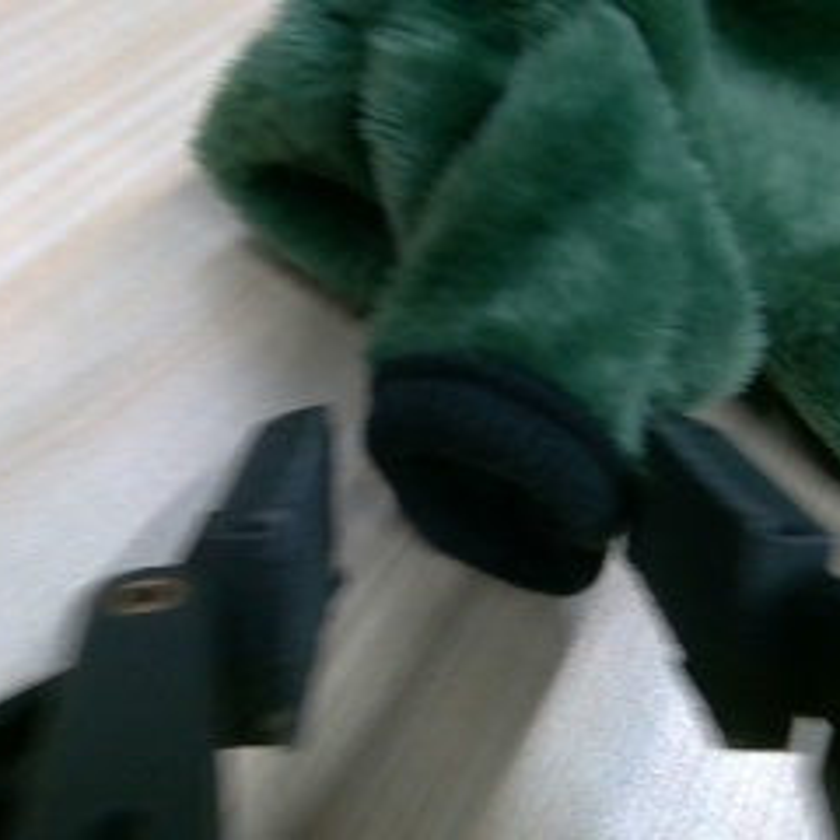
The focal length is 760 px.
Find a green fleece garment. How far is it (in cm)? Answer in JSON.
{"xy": [649, 201], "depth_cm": 9.5}
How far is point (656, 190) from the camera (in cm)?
9.5
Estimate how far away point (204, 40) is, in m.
0.165
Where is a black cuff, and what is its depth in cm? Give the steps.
Pixel: (495, 456)
Edge pixels: (371, 406), (618, 529)
Size in the image = sqrt((618 - 371)^2 + (529 - 406)^2) = 276 px
Real size: about 3.2 cm
Depth = focal length * real size / size in the image = 760 * 3.2 / 276 = 8.8 cm
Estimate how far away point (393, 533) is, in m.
0.118
